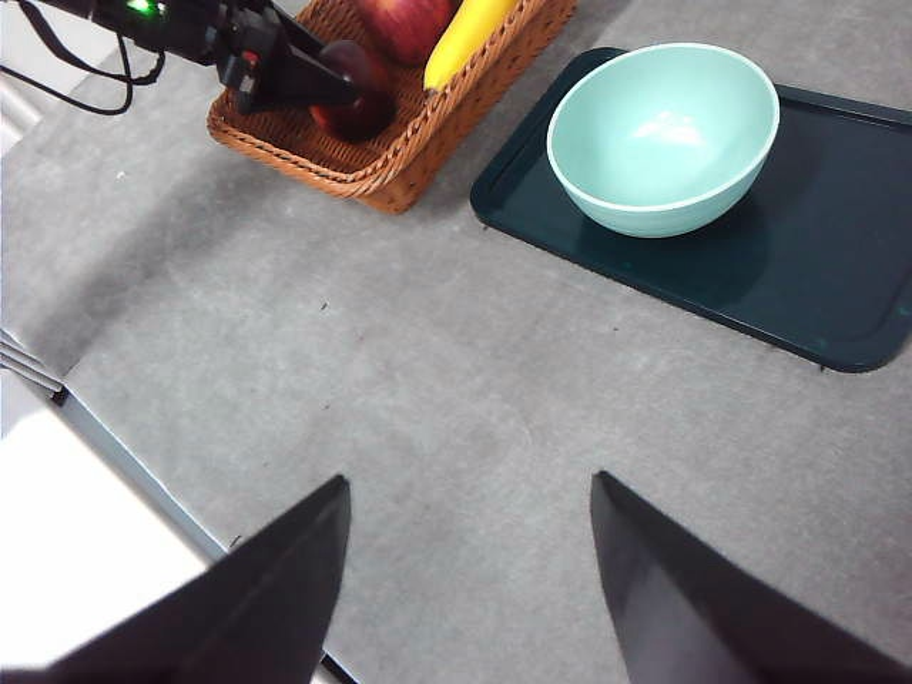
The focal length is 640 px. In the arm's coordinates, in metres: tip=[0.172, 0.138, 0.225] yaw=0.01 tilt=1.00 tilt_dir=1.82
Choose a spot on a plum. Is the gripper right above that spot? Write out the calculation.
Plum: at (366, 109)
Where the gripper would land: (626, 650)
Error right in the image: about -0.133 m
Error up in the image: about 0.360 m
Image right, in the arm's axes = (cos(yaw), sin(yaw)) = (cos(0.01), sin(0.01)) = (1.000, 0.010)
Image up, in the arm's axes = (-sin(yaw), cos(yaw)) = (-0.010, 1.000)
Move = error right * image right + error up * image up = -0.133 * (1.000, 0.010) + 0.360 * (-0.010, 1.000) = (-0.137, 0.359) m
New position = tip + move = (0.172, 0.138) + (-0.137, 0.359) = (0.035, 0.497) m
Distance to move = sqrt((-0.137)^2 + 0.359^2) = 0.384 m
Lined up (within 0.02 m)? 0.384 >= 0.02, so no
